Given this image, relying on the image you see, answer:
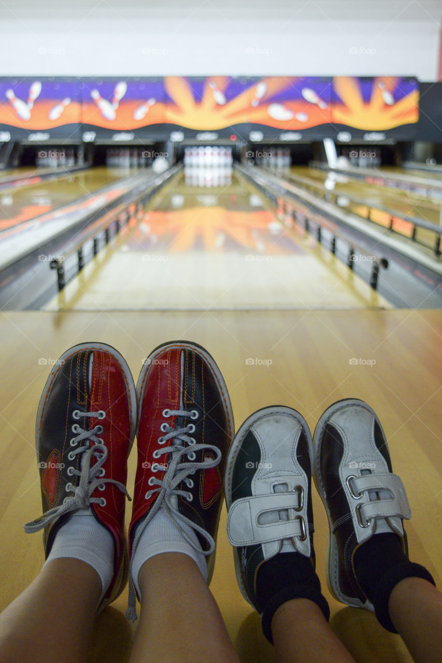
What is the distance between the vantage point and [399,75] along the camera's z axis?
21.7 feet

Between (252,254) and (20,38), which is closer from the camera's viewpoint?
(252,254)

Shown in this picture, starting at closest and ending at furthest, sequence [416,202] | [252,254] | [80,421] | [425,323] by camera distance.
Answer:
[80,421] → [425,323] → [252,254] → [416,202]

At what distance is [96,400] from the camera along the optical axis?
0.88 metres

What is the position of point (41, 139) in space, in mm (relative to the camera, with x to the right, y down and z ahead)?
(-2404, -2574, 6820)

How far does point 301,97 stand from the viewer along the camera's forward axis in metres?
6.68

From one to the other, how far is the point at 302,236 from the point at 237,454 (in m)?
2.47

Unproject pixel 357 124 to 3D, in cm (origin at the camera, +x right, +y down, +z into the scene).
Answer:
(181, -275, 676)

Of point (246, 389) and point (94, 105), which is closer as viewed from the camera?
point (246, 389)

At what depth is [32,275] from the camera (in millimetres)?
2301

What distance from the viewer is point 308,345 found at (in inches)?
56.5

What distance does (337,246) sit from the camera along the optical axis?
9.51ft

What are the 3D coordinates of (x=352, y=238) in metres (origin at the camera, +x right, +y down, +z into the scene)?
(0.82, -0.58, 3.20)

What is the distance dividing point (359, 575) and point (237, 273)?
172 cm

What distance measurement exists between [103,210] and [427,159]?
515 cm

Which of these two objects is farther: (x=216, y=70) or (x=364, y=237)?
(x=216, y=70)

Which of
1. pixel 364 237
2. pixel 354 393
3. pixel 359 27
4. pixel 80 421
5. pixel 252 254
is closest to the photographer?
pixel 80 421

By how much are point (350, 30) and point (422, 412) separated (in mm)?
6934

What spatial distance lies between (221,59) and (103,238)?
4.86 m

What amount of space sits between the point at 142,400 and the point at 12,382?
46 centimetres

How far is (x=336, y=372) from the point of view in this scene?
4.21 ft

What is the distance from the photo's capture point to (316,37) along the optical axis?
21.8ft

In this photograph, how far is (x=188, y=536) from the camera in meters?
0.68
